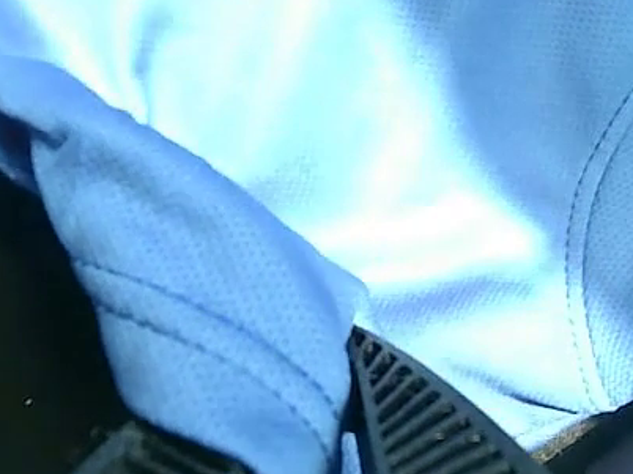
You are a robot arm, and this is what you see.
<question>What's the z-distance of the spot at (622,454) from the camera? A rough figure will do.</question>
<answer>19 cm</answer>
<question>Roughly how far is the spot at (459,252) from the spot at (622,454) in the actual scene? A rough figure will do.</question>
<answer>8 cm</answer>
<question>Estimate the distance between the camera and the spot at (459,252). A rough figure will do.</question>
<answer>16 cm</answer>
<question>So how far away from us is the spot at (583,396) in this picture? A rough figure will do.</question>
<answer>17 cm</answer>
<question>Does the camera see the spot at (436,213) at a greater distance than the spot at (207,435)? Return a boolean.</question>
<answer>True</answer>
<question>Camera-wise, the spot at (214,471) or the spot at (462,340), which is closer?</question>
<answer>The spot at (214,471)</answer>
